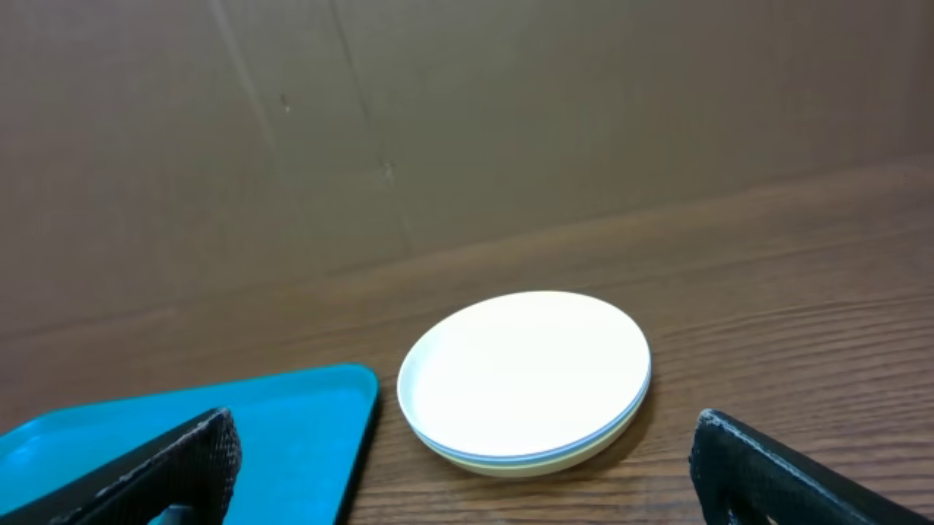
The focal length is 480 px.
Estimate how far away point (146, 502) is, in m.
0.069
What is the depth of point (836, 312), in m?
0.348
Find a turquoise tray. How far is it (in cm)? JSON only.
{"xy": [302, 413], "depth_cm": 40.2}
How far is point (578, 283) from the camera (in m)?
0.478
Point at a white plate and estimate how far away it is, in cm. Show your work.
Location: (523, 372)
Edges: (398, 395), (649, 353)
Size in pixels = √((649 − 398)² + (395 − 353)²) = 254 px
Actual size ≈ 18.0 cm
Distance = focal length × actual size / size in pixels = 480 × 18.0 / 254 = 34.0 cm
